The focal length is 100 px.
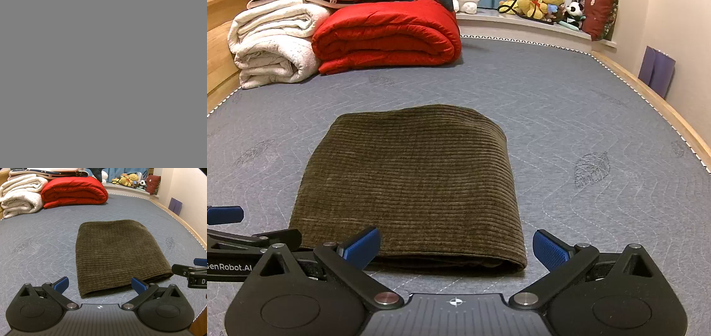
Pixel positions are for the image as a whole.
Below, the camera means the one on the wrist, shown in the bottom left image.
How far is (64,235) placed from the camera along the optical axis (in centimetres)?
43.3

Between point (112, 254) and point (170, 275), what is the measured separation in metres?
0.237

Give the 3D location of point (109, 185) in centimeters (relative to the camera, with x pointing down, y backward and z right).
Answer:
(-95.5, -106.4, 12.7)

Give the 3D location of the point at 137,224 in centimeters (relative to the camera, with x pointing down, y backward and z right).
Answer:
(-12.9, -37.3, 15.9)

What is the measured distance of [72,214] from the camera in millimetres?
606

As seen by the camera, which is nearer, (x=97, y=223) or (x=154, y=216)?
(x=97, y=223)

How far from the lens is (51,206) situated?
0.695m

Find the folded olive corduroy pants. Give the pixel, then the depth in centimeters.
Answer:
(116, 253), 28.8 centimeters

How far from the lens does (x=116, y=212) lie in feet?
2.239

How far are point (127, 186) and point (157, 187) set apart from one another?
50.9 cm

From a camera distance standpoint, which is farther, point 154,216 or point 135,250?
point 154,216

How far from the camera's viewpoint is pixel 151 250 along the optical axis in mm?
307

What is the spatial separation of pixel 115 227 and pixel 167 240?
1.226 feet

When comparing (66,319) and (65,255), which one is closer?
(66,319)

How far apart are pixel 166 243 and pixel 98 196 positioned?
2.078 feet

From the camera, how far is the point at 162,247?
1.396 ft

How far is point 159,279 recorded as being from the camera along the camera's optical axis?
0.297 meters

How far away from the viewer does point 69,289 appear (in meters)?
0.256
